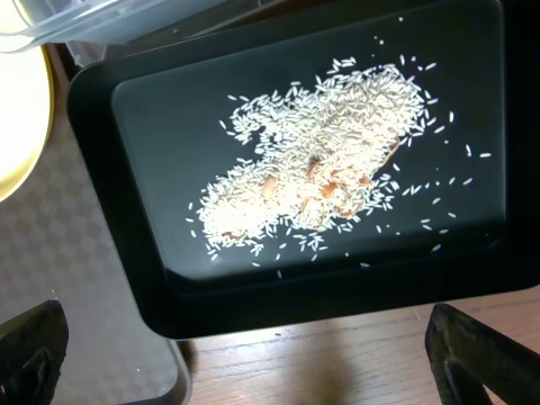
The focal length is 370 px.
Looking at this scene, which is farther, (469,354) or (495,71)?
(495,71)

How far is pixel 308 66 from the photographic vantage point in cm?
23.0

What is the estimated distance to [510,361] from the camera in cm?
7.1

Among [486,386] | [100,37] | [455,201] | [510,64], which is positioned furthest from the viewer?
[455,201]

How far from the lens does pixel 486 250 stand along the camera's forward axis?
0.879ft

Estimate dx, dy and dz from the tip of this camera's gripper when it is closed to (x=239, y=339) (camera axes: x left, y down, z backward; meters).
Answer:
(0.018, 0.079, -0.207)

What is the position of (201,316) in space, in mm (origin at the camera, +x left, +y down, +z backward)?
(51, 85, -270)

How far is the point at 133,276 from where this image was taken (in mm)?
243

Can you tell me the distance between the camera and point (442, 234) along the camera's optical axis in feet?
0.875

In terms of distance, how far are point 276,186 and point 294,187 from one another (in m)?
0.012

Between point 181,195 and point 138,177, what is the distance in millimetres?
33

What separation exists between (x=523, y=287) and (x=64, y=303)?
330 mm

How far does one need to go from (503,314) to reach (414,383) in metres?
0.090

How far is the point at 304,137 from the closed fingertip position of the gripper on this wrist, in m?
0.169

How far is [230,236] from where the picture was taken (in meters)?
0.267

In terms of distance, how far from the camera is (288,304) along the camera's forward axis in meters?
0.267

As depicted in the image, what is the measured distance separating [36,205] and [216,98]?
159 millimetres

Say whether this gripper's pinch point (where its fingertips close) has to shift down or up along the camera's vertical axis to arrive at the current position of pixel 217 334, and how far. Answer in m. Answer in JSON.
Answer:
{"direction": "down", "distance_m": 0.059}

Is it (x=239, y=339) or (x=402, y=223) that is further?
(x=239, y=339)

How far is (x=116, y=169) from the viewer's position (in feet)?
0.784

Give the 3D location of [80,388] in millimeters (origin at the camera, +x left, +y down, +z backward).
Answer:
(171, 168, -314)

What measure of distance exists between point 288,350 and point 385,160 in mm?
172

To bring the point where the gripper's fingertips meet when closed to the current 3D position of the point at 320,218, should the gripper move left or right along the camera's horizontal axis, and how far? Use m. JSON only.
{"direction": "right", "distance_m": 0.042}

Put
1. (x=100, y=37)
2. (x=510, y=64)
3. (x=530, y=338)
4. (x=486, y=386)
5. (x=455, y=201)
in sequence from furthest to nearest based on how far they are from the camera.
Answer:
(x=530, y=338), (x=455, y=201), (x=510, y=64), (x=100, y=37), (x=486, y=386)

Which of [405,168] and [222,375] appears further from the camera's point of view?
[222,375]

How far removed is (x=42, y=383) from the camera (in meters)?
0.081

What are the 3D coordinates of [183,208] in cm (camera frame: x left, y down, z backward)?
(6.3, 0.5, -26.0)
